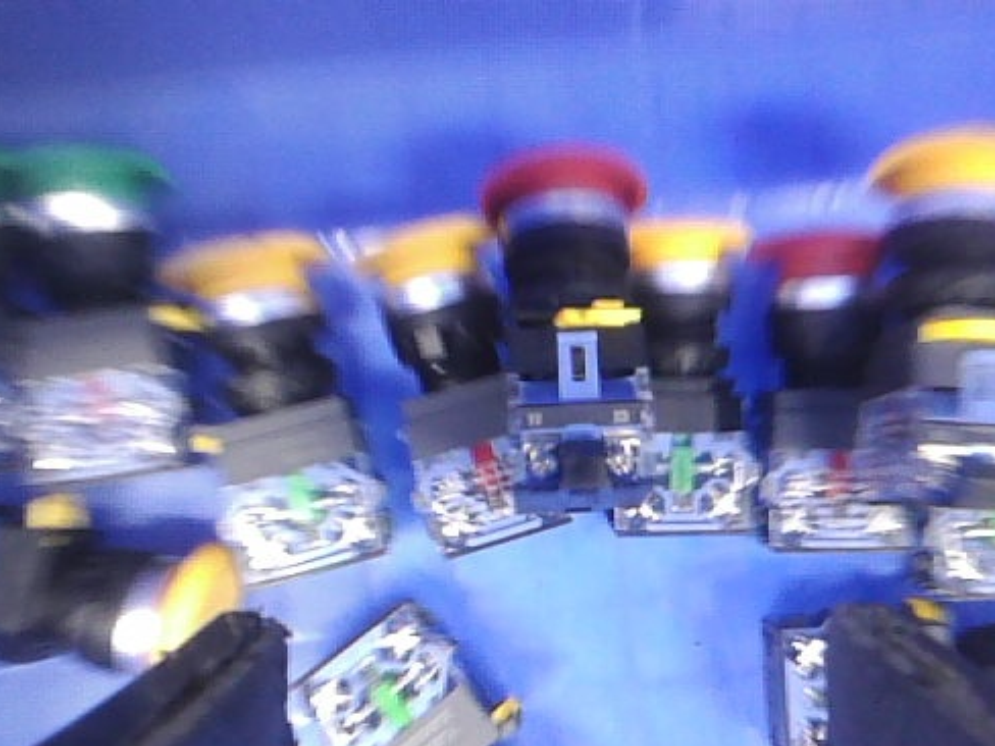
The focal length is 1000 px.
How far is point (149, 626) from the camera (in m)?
0.21
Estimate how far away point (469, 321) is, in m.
0.22
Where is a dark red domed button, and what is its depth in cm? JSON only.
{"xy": [553, 168], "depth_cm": 20.7}
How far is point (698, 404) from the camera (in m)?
0.23
